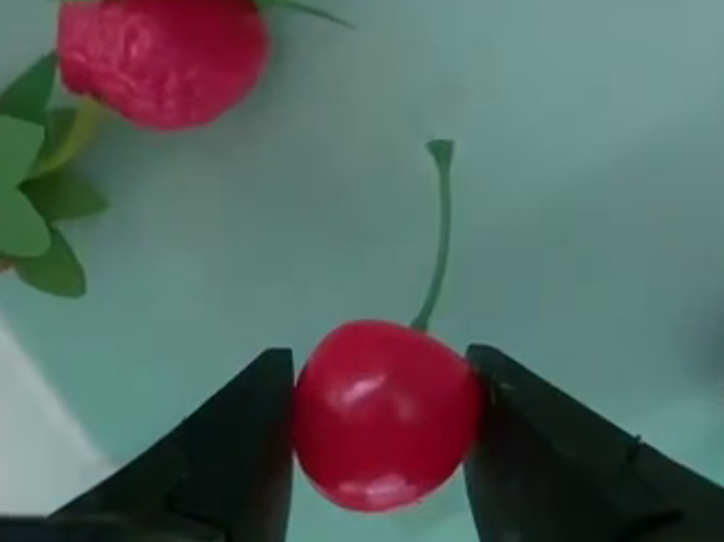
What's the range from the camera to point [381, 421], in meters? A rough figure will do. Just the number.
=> 0.09
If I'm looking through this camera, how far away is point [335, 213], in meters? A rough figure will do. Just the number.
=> 0.13
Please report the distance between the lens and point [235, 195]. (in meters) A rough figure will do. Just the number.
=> 0.13
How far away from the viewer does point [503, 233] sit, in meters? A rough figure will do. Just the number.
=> 0.13
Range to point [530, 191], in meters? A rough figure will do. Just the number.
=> 0.13
